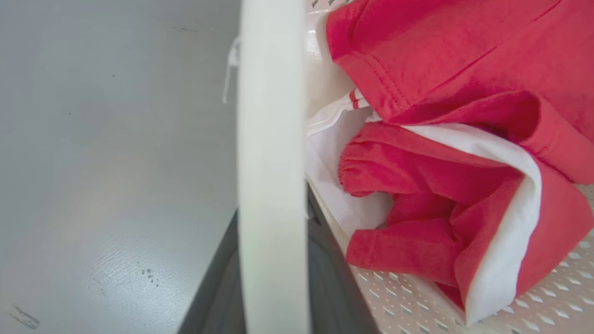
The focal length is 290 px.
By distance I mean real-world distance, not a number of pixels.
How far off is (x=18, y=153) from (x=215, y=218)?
0.127m

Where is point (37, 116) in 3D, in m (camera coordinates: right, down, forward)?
(-0.154, -0.030, 0.154)

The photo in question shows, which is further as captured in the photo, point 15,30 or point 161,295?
point 161,295

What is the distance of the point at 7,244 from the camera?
0.157 metres

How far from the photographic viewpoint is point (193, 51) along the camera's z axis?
0.591 feet

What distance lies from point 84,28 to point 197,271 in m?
0.174

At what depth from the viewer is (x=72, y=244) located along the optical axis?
17.2cm

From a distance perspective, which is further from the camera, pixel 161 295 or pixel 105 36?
pixel 161 295

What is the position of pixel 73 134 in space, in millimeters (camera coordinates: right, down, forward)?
(-136, -20, 162)

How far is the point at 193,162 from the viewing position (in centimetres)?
19.1

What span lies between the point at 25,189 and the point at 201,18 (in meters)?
0.152

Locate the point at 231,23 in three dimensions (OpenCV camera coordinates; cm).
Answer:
(-4.3, -9.4, 18.6)

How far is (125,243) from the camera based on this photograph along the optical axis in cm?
18.4

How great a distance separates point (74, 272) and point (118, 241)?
0.035 meters

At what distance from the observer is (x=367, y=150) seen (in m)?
0.169

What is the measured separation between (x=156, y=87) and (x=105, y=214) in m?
0.089

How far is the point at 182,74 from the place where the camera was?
18.0cm

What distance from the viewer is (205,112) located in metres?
0.189

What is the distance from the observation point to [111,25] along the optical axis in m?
0.160
